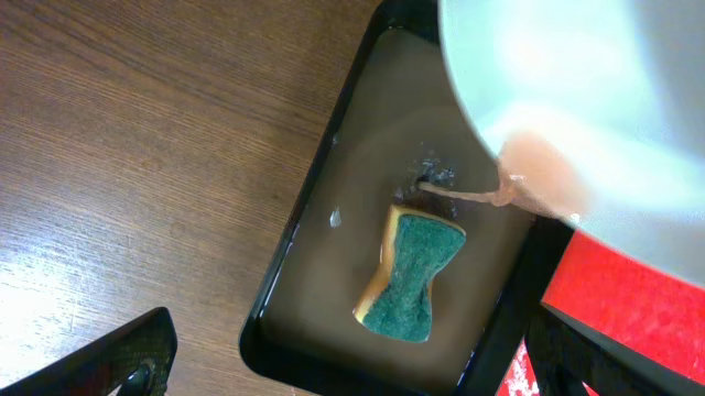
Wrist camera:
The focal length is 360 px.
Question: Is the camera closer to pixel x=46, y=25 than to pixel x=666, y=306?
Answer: Yes

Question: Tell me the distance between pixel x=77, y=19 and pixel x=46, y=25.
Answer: 0.8 in

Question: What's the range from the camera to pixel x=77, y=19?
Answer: 9.6 in

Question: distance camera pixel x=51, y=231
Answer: 10.1 in

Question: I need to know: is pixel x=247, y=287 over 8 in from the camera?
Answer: Yes

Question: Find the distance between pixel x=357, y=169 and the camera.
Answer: 10.6 in

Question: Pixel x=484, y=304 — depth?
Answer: 11.3 in

